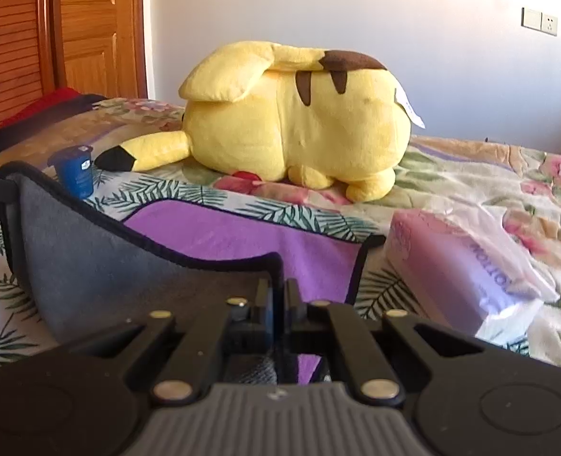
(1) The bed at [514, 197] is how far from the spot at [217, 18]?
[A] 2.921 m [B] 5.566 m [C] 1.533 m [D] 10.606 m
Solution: [C]
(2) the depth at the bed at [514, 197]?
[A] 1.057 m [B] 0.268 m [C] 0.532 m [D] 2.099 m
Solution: [C]
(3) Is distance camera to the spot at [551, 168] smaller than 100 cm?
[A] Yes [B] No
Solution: [A]
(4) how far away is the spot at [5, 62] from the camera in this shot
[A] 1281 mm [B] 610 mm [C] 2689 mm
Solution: [B]
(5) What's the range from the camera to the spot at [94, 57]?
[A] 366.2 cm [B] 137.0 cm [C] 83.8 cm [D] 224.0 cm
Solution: [B]
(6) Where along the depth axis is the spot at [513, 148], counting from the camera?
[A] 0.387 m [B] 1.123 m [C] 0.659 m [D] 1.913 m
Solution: [C]
